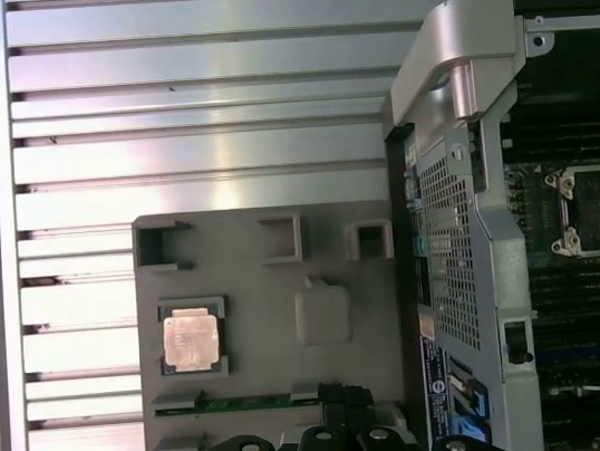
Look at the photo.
<question>distance camera the cpu @ (192, 336)
A) 0.352 metres
B) 0.714 metres
C) 0.501 metres
D) 1.018 metres</question>
<answer>A) 0.352 metres</answer>
<question>Estimate the camera's range to the point at (334, 90).
A) 0.384 metres
B) 0.175 metres</question>
<answer>A) 0.384 metres</answer>
<question>I'd like to know the distance between the point at (5, 287) and the cpu @ (192, 336).
A) 0.106 metres
B) 0.169 metres
C) 0.270 metres</question>
<answer>B) 0.169 metres</answer>
<question>Please verify whether the lens is less than 0.5 metres from the point at (201, 286).
A) No
B) Yes</question>
<answer>B) Yes</answer>
<question>Find the depth of the point at (594, 325).
A) 0.348 metres
B) 0.216 metres
C) 0.561 metres</question>
<answer>A) 0.348 metres</answer>
